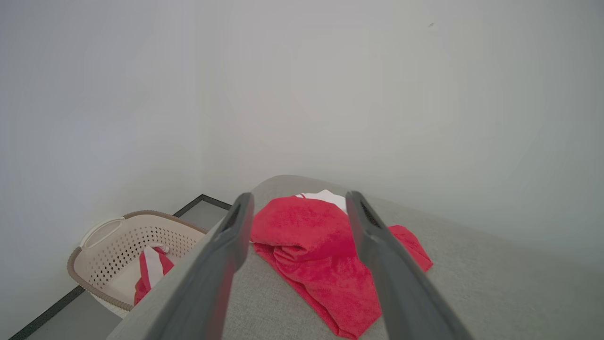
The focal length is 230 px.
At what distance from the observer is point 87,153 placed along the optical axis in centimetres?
48.2

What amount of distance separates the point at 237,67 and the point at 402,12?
0.418m

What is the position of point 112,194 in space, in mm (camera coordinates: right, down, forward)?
(-471, 78, 564)

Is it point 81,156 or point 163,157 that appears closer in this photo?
point 81,156

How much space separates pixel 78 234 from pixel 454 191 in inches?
35.71

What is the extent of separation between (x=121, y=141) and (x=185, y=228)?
0.288m

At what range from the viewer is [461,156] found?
1.749 ft

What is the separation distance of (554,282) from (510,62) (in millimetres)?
390

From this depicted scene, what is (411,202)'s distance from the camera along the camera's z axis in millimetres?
623

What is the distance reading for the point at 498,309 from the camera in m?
0.274

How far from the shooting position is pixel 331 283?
276mm

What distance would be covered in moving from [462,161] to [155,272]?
818mm

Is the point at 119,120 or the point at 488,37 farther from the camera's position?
the point at 119,120

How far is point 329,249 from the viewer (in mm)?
285

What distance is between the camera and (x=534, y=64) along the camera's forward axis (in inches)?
16.49

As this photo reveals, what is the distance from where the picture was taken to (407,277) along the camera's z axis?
2.40 inches

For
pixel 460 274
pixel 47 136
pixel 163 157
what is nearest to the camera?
pixel 460 274

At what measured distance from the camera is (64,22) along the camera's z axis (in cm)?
37.7

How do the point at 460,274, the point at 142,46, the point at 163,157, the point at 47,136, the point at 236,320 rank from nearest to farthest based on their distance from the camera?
1. the point at 236,320
2. the point at 460,274
3. the point at 47,136
4. the point at 142,46
5. the point at 163,157

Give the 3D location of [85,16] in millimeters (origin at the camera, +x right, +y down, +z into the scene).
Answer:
(-398, -270, 401)

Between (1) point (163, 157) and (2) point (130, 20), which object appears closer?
(2) point (130, 20)

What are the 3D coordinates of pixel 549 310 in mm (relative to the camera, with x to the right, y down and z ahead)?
(321, 191, 274)

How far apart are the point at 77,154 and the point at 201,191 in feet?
1.506
